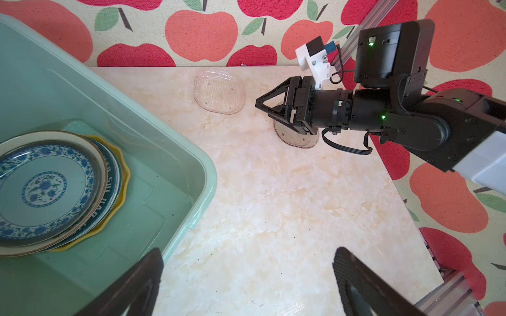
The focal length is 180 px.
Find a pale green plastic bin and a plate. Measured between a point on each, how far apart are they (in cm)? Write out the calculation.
Pale green plastic bin: at (53, 94), depth ≈ 29.9 cm
Plate: at (55, 157), depth ≈ 30.2 cm
Difference across the image ≈ 9.9 cm
Depth difference = 30.2 − 29.9 = 0.3 cm
Straight-line distance = √(difference across the image² + depth difference²) = √(9.9² + 0.3²) = 9.9 cm
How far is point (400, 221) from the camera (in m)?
0.505
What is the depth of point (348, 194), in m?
0.492
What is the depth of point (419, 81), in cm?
21.3
